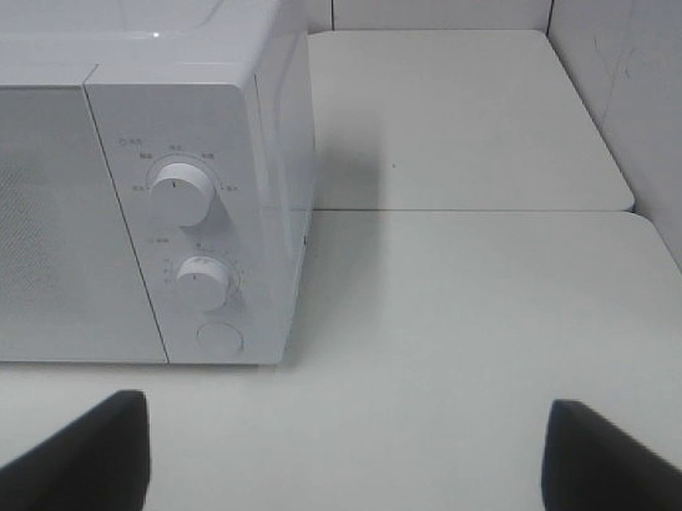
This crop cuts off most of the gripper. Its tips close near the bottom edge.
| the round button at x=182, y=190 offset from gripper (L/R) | 0.10 m left |
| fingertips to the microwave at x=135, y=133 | 0.13 m left, 0.02 m up and 0.29 m forward |
